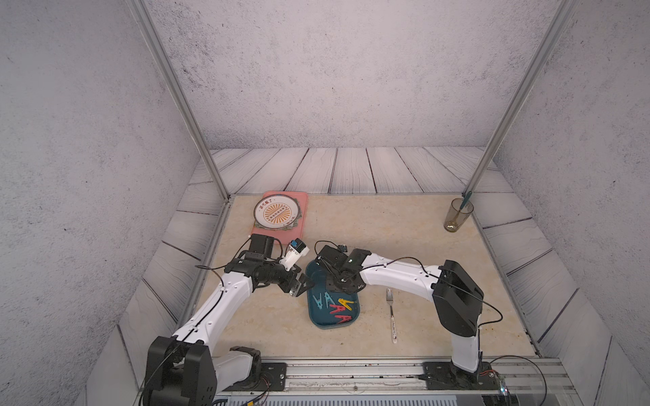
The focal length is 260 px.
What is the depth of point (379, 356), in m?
0.786
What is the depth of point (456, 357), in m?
0.626
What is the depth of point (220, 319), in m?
0.477
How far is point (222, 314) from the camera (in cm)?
48.2
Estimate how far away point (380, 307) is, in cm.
88.7
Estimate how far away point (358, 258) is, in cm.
63.6
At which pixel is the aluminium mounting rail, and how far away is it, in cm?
(392, 376), 75.9 cm
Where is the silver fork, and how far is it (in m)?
(390, 299), 0.905 m
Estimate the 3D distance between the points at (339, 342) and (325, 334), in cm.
5.3
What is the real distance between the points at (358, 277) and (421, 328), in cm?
39.8
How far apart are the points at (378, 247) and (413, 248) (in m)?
0.140
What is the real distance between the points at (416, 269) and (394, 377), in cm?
42.6
